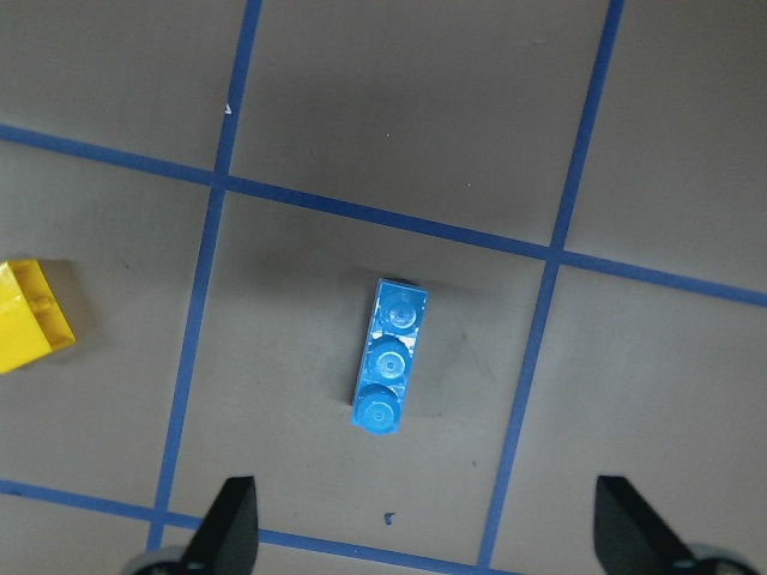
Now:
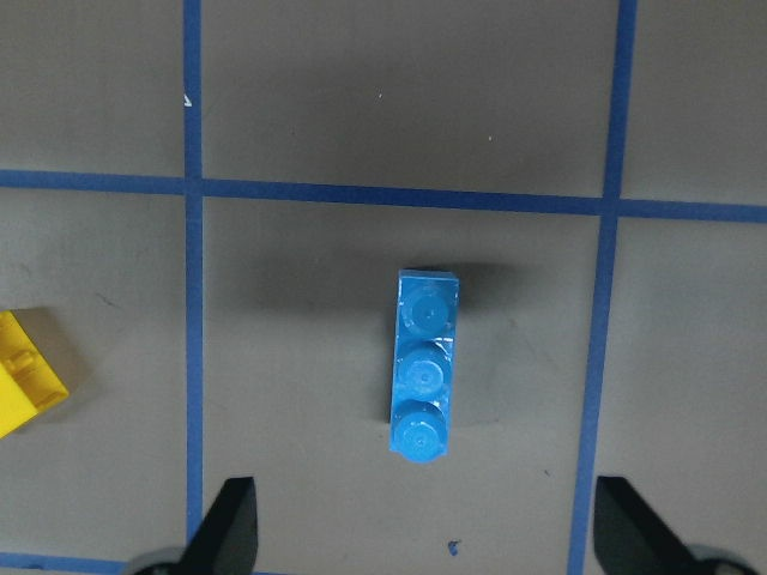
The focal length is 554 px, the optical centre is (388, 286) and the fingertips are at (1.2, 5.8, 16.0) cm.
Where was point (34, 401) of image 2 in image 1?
[48, 340]
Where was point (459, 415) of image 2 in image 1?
[410, 405]
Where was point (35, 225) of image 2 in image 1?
[74, 190]
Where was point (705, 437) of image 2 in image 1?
[602, 451]
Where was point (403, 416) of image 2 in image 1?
[367, 395]
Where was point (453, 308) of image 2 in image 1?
[420, 314]
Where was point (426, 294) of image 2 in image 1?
[400, 299]
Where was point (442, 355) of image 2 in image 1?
[406, 350]
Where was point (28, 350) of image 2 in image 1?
[46, 296]
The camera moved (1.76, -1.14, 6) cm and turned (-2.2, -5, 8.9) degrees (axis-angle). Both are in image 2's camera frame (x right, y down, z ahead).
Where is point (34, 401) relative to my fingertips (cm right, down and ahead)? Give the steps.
Match in image 1: (48, 340)
Lens distortion: small
Corrected for the turn = (48, 340) rotated by (2.2, 5, -8.9) degrees = (122, 362)
Shift in x = 122 - 34 = 88 px
Pixels from centre = 122 - 388 = -266 px
Depth = (focal length * move right - pixels from centre * move ahead) / shift = (554 * 1.76 - (-266) * 6) / 88 = (975.04 - (-1596)) / 88 = 2571.04 / 88 = 29.2 cm
Right of the camera = (x - centre x) * depth / focal length = (34 - 388) * 29.2 / 554 = -18.7 cm
Down from the camera = (y - centre y) * depth / focal length = (401 - 286) * 29.2 / 554 = 6.1 cm
Offset = (right, down, depth) - fingertips = (-18.7, 6.1, 29.2) - (1.2, 5.8, 16.0) = (-19.9, 0.3, 13.2) cm
Would closing now pinch that exact spot? no
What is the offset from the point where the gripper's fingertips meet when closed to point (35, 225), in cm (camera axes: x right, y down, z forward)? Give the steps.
Match in image 1: (74, 190)
Lens distortion: small
Corrected for the turn = (74, 190) rotated by (2.2, 5, -8.9) degrees = (121, 217)
Shift in x = 121 - 35 = 86 px
Pixels from centre = 121 - 388 = -267 px
Depth = (focal length * move right - pixels from centre * move ahead) / shift = (554 * 1.76 - (-267) * 6) / 86 = (975.04 - (-1602)) / 86 = 2577.04 / 86 = 30.0 cm
Right of the camera = (x - centre x) * depth / focal length = (35 - 388) * 30.0 / 554 = -19.1 cm
Down from the camera = (y - centre y) * depth / focal length = (225 - 286) * 30.0 / 554 = -3.3 cm
Offset = (right, down, depth) - fingertips = (-19.1, -3.3, 30.0) - (1.2, 5.8, 16.0) = (-20.3, -9.1, 14.0) cm
Would closing now pinch that exact spot? no
